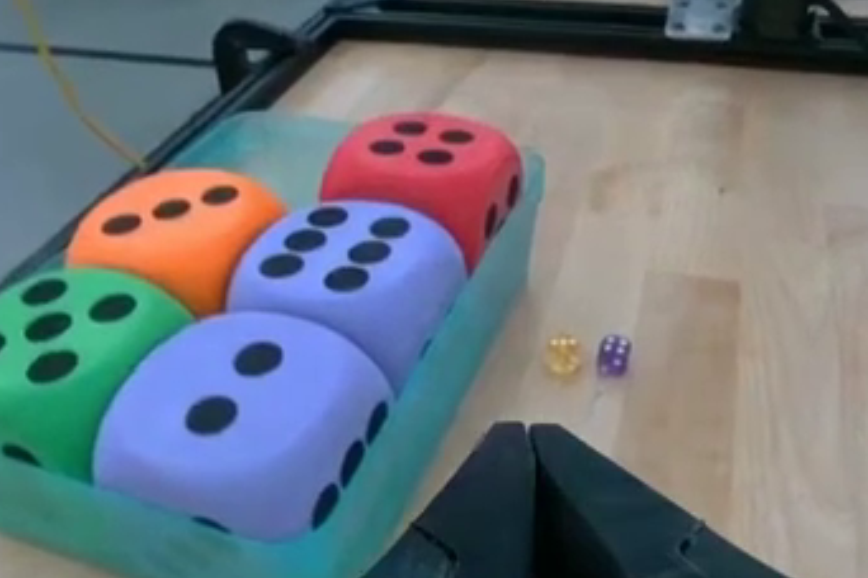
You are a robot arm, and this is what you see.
1. Dragging both straight at the camera, does the purple dice near [249, 409] reach it after the red die near [430, 160]?
no
2. Measuring horizontal pixel position from the image's left edge, is the green die near [29, 366] farther from that edge than the red die near [430, 160]?
no
3. Does a band rising from the image's bottom edge touch the green die near [29, 366] before it touches the red die near [430, 160]?
yes
4. Of the purple dice near [249, 409] and the red die near [430, 160], how many sit further right in the photo than the red die near [430, 160]: one or none?
none
5. Gust hitting the green die near [29, 366] on its centre-facing side: would it move left or right in the photo?
left
